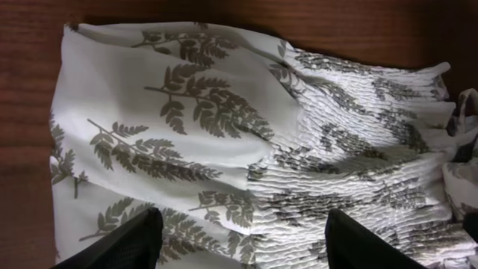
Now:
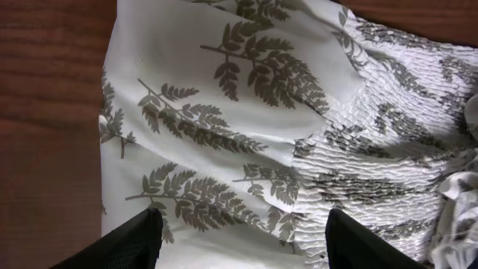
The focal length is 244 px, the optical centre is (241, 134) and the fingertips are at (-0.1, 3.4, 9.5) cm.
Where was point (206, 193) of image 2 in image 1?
[164, 224]
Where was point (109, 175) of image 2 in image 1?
[62, 216]
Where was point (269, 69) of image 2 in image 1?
[213, 104]
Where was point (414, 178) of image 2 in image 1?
[361, 191]
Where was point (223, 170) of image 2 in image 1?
[179, 200]
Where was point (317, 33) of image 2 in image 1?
[252, 70]
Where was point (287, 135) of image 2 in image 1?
[238, 161]
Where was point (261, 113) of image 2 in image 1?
[210, 143]
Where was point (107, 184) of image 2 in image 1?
[60, 226]
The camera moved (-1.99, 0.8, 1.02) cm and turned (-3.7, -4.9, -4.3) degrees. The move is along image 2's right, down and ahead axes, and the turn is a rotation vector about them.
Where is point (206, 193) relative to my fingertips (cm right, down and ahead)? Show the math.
In image 1: (164, 224)
Lens distortion: small
Corrected for the turn = (164, 224) rotated by (3.7, 4.9, 4.3) degrees = (182, 200)
Disparity in x = 182 - 206 = -24 px
Pixels from centre = 182 - 241 = -59 px
Depth = (focal length * move right - pixels from centre * move ahead) / disparity = (244 * (-1.99) - (-59) * 1.02) / (-24) = (-485.56 - (-60.18)) / (-24) = -425.38 / (-24) = 17.7 cm
Right of the camera = (x - centre x) * depth / focal length = (206 - 241) * 17.7 / 244 = -2.5 cm
Down from the camera = (y - centre y) * depth / focal length = (193 - 134) * 17.7 / 244 = 4.3 cm
Offset = (right, down, depth) - fingertips = (-2.5, 4.3, 17.7) - (-0.1, 3.4, 9.5) = (-2.4, 0.9, 8.2) cm
Would closing now pinch that exact spot? no
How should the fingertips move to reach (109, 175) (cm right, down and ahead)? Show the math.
In image 1: (62, 216)
Lens distortion: small
Corrected for the turn = (62, 216) rotated by (3.7, 4.9, 4.3) degrees = (90, 183)
Disparity in x = 90 - 109 = -19 px
Pixels from centre = 90 - 241 = -151 px
Depth = (focal length * move right - pixels from centre * move ahead) / disparity = (244 * (-1.99) - (-151) * 1.02) / (-19) = (-485.56 - (-154.02)) / (-19) = -331.54 / (-19) = 17.4 cm
Right of the camera = (x - centre x) * depth / focal length = (109 - 241) * 17.4 / 244 = -9.4 cm
Down from the camera = (y - centre y) * depth / focal length = (175 - 134) * 17.4 / 244 = 2.9 cm
Offset = (right, down, depth) - fingertips = (-9.4, 2.9, 17.4) - (-0.1, 3.4, 9.5) = (-9.3, -0.5, 7.9) cm
Would closing now pinch that exact spot? no
